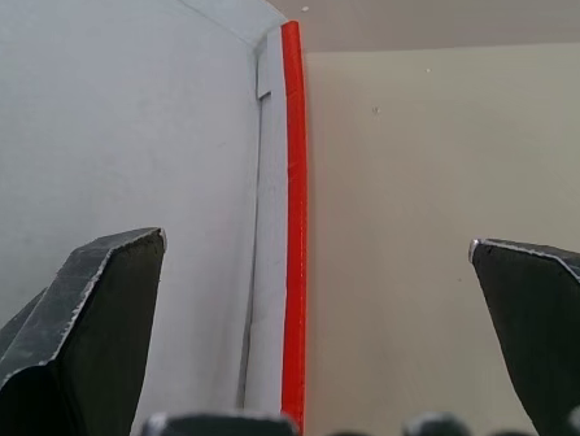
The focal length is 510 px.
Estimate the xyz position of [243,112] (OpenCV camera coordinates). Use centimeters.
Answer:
(-1.7, -3.8, 18.6)

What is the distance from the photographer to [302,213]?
6.10 inches

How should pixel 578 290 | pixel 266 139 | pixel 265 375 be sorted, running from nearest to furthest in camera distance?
1. pixel 578 290
2. pixel 265 375
3. pixel 266 139

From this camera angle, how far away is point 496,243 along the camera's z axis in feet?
0.309

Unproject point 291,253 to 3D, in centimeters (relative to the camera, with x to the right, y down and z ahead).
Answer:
(0.0, 1.0, 14.7)

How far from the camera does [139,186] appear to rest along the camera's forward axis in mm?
141

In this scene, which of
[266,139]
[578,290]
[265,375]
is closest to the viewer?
[578,290]

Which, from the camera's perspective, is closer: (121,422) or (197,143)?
(121,422)

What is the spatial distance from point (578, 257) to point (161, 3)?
0.170 meters

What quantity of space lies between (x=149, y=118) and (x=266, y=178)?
41 mm

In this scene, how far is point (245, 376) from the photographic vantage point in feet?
0.439

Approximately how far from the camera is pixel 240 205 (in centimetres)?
16.3

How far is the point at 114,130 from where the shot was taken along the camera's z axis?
14.4 cm

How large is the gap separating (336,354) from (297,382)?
0.044ft

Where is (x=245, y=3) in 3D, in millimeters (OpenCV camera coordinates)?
(-18, -87, 208)

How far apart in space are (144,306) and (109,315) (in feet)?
0.060

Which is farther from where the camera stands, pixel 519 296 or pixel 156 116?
pixel 156 116

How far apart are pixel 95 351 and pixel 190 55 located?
14.3 centimetres

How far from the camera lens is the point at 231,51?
200mm

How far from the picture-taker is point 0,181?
111 millimetres

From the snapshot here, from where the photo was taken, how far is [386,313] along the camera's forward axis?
141 millimetres

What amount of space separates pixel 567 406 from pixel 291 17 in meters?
0.204
